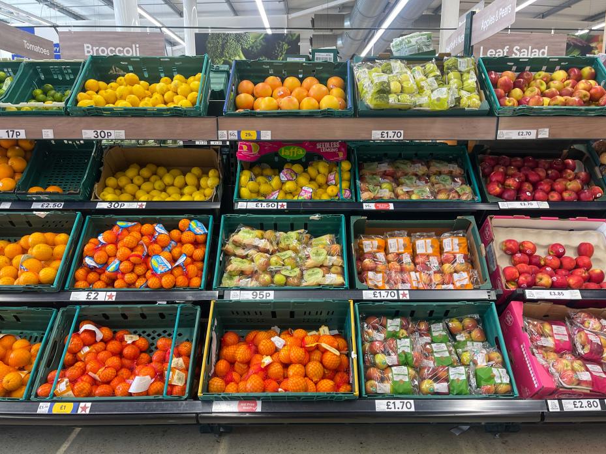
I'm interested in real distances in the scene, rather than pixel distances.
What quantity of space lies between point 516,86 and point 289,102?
150cm

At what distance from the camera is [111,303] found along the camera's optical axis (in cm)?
203

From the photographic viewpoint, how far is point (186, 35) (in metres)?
7.81

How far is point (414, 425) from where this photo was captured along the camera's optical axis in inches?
75.7

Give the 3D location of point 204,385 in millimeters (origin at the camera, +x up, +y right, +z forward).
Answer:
(-761, -473, 1656)

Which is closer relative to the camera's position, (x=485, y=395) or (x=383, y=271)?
(x=485, y=395)

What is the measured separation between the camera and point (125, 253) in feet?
6.64

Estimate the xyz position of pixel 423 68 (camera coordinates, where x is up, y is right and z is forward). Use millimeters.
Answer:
(1053, 797, 2292)

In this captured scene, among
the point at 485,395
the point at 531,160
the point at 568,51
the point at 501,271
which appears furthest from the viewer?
the point at 568,51

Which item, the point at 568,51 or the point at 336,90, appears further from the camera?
the point at 568,51

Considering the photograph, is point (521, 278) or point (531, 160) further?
point (531, 160)

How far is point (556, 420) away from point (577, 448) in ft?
1.29

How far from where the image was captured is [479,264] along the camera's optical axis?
206 centimetres

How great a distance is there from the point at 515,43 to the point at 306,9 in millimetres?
11968

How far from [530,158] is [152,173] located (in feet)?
8.91

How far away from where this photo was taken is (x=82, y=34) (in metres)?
3.04

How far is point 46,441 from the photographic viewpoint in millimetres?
1895

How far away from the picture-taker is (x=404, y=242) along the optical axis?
2.23 metres

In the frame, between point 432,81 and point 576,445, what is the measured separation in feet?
7.16

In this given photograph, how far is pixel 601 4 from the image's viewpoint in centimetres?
1125

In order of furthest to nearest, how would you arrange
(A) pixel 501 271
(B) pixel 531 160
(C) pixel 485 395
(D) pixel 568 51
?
(D) pixel 568 51, (B) pixel 531 160, (A) pixel 501 271, (C) pixel 485 395

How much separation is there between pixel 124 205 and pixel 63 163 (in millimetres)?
855

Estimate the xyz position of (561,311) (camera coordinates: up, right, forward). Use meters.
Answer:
(-0.49, 1.49, 1.99)
